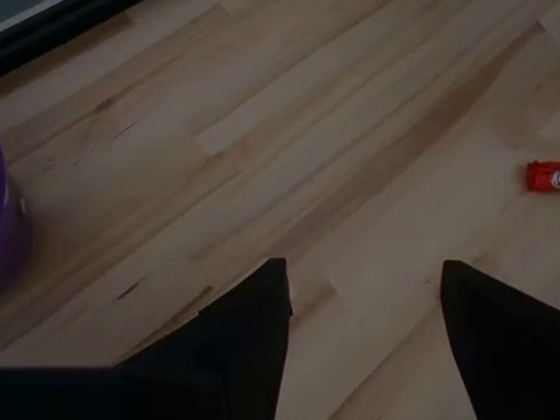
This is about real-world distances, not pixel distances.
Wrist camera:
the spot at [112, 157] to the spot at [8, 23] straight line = 134 millimetres.
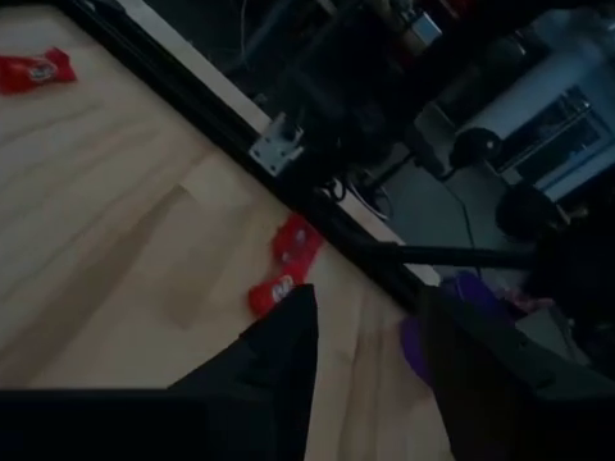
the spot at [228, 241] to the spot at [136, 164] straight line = 123 millimetres.
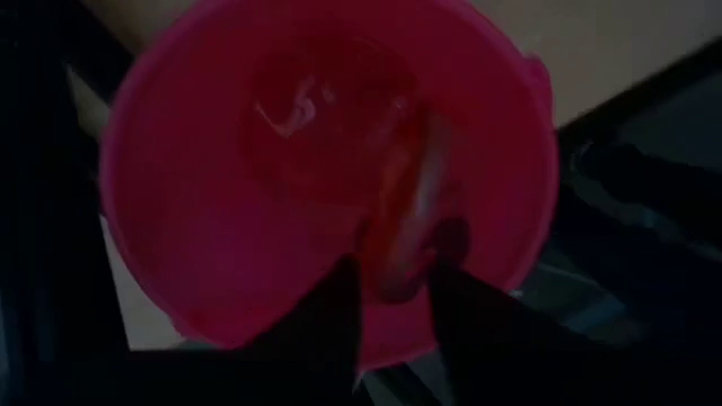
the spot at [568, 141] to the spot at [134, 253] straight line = 251 millimetres.
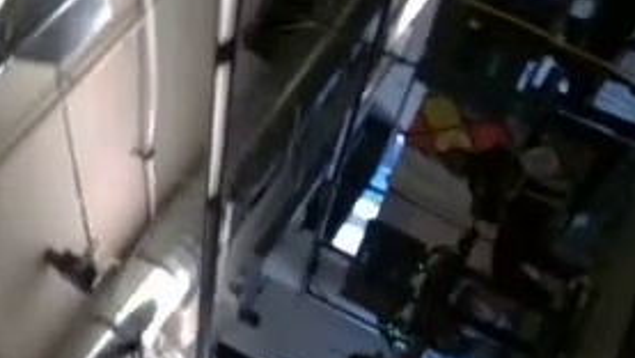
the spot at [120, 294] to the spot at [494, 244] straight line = 2316 millimetres.
